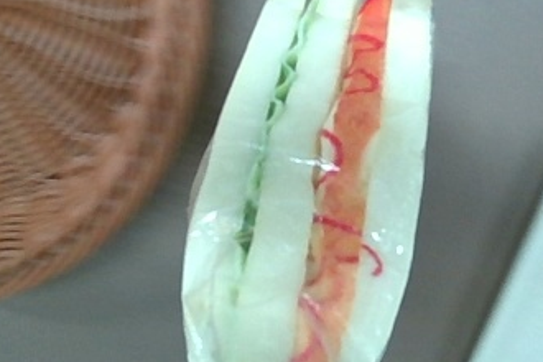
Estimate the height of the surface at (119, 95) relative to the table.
17mm
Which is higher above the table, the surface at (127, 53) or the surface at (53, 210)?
the surface at (53, 210)
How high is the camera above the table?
309mm
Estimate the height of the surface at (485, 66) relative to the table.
0mm
